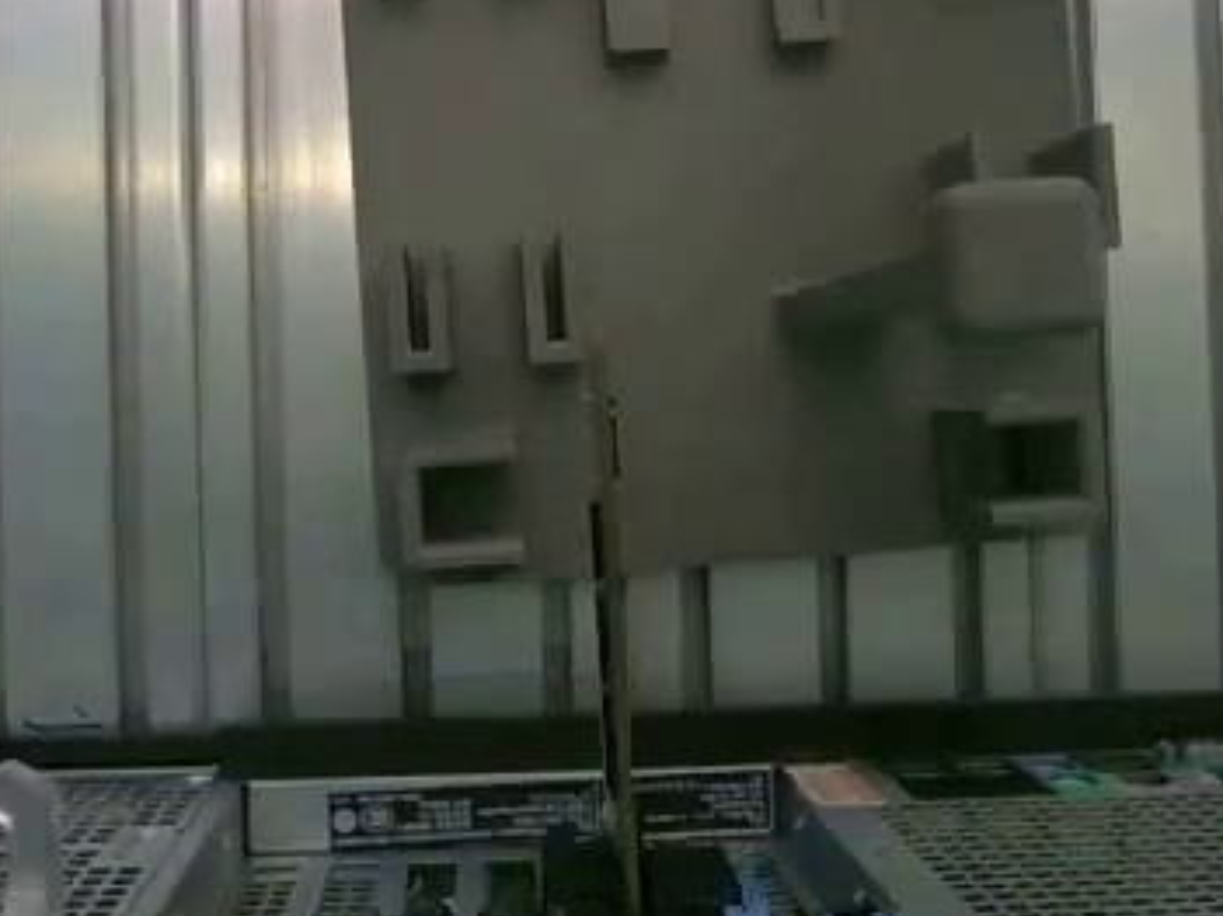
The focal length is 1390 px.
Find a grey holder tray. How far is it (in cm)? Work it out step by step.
Position in the image: (712, 74)
Edge pixels: (356, 205), (1111, 157)
Apparent span = √((1111 - 356)² + (205 - 157)²) = 757 px
Physical span ≈ 20.1 cm
Distance from the camera = focal length × physical span / apparent span = 1390 × 20.1 / 757 = 36.9 cm
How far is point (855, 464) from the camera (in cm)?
38.8
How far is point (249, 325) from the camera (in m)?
0.389
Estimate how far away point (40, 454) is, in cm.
38.5
